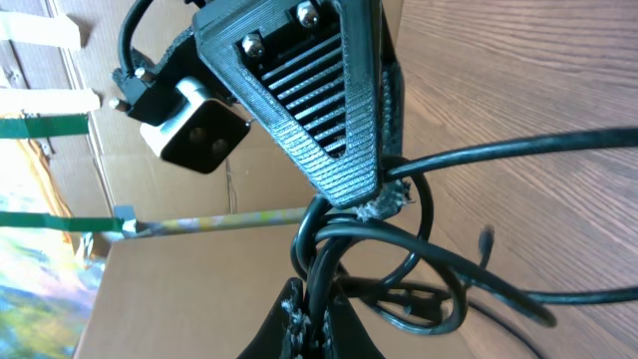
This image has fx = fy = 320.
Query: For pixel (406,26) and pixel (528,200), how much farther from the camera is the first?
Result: approximately 28.2 centimetres
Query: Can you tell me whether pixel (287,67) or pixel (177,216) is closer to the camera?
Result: pixel (287,67)
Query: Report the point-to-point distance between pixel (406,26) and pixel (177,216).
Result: approximately 79.1 centimetres
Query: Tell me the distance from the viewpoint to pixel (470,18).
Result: approximately 58.6 centimetres
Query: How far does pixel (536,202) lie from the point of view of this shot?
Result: approximately 48.7 centimetres
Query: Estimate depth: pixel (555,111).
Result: approximately 44.9 centimetres
